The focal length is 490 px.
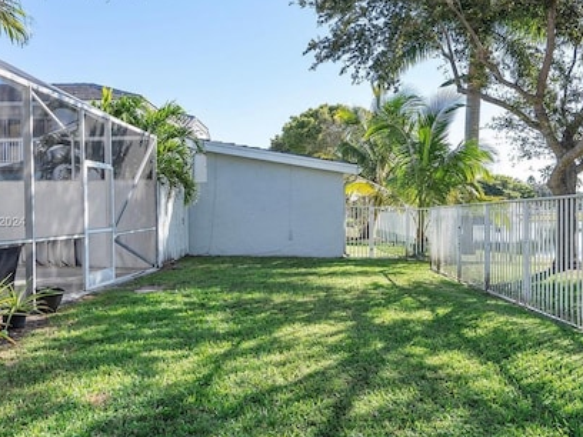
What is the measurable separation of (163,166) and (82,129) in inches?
158

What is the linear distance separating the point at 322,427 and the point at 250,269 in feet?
27.8

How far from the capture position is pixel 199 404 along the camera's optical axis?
3588 mm

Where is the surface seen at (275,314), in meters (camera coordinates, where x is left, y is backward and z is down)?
(0.22, -6.62, 1.32)

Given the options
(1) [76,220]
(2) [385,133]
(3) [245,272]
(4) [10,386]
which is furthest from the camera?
(2) [385,133]

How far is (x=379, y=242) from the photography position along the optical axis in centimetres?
1681

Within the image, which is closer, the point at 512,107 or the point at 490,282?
the point at 490,282

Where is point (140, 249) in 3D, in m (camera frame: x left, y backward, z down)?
(3.52, -11.45, 0.72)

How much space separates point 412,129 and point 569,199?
9238 mm

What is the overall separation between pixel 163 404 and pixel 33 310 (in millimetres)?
3704

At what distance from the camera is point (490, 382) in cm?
399

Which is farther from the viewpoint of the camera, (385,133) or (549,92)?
(385,133)

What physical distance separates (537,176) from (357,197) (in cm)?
823

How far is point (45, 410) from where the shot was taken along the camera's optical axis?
3.52 m

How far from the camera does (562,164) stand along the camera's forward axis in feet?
36.7

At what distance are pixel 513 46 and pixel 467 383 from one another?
11.7 meters

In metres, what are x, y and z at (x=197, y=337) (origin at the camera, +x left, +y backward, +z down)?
(1.04, -5.45, 1.34)

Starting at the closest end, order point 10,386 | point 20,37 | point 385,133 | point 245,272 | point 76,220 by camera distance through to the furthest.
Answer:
point 10,386, point 20,37, point 76,220, point 245,272, point 385,133

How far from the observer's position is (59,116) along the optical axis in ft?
26.6

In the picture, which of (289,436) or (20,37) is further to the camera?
(20,37)

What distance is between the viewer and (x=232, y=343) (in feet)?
17.1

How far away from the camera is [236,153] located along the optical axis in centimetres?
1494

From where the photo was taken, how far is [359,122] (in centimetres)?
2174
